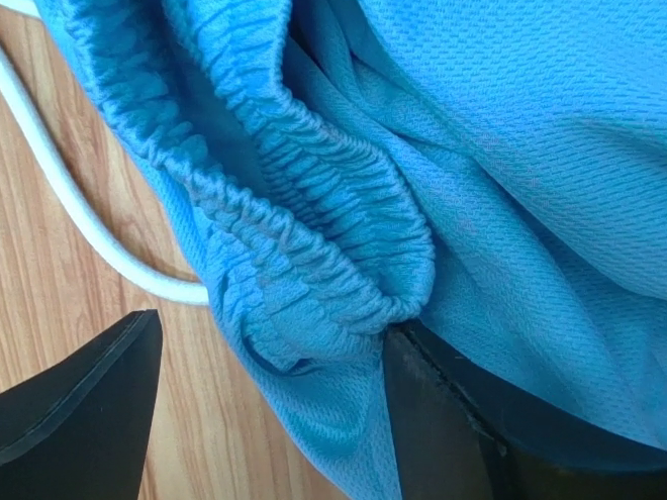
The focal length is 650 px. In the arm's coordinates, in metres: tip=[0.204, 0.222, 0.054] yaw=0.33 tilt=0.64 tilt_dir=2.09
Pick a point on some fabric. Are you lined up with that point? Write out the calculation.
Fabric: pixel (526, 119)
Spot straight below the gripper: (267, 328)
Error right in the picture ≈ 0.050 m
Error up in the picture ≈ 0.048 m
Picture right, in the arm's axes = (cos(yaw), sin(yaw)) = (cos(0.33), sin(0.33)) = (0.946, 0.324)
Picture up, in the arm's axes = (-sin(yaw), cos(yaw)) = (-0.324, 0.946)
Move = error right × picture right + error up × picture up = 0.050 × (0.946, 0.324) + 0.048 × (-0.324, 0.946) = (0.032, 0.062) m
Target = tip + move = (0.204, 0.222) + (0.032, 0.062) = (0.236, 0.284) m
Length of the move = √(0.032² + 0.062²) = 0.070 m
Lined up (within 0.02 m)? 0.070 ≥ 0.02, so no
